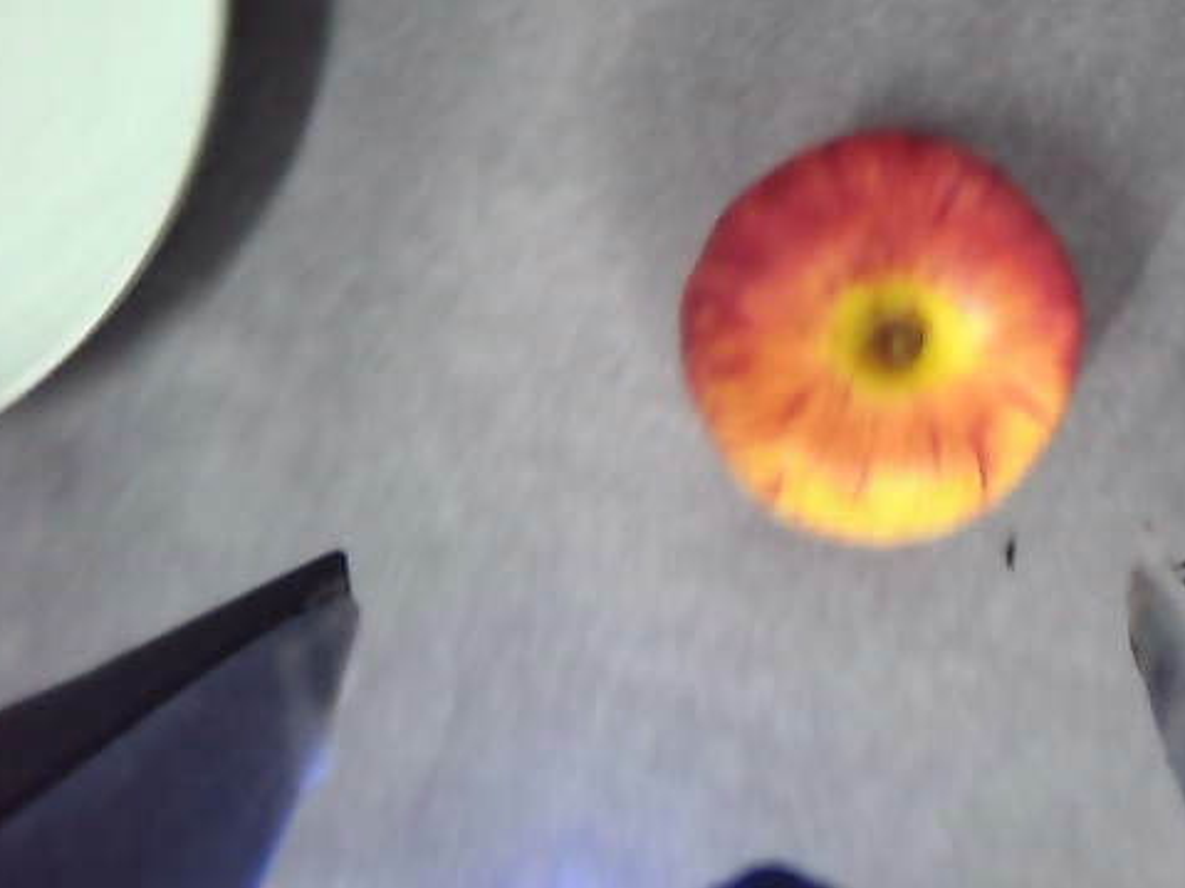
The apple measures 2.6 inches across.
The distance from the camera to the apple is 7.2 inches.
